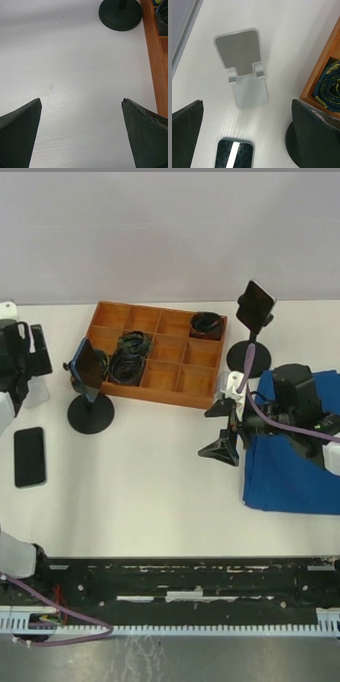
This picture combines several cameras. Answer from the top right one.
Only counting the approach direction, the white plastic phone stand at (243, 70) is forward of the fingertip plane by 107 millimetres.
